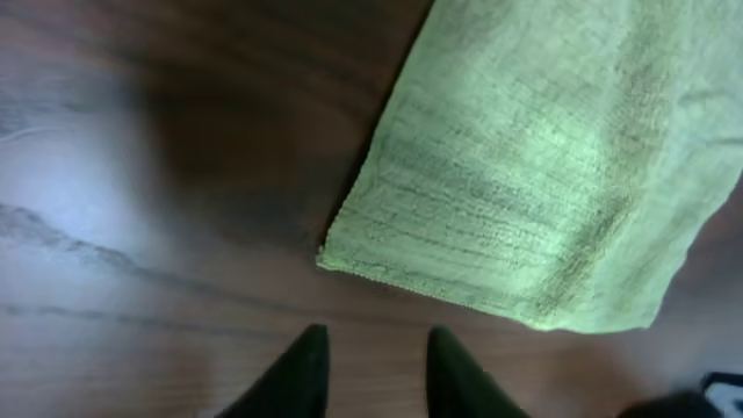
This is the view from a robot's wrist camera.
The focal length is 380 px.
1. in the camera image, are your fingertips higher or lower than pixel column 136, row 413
higher
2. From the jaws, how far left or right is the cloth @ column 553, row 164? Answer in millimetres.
right 90 millimetres
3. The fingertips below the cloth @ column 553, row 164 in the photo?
yes
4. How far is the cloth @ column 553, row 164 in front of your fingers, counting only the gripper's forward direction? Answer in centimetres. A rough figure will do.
11 centimetres
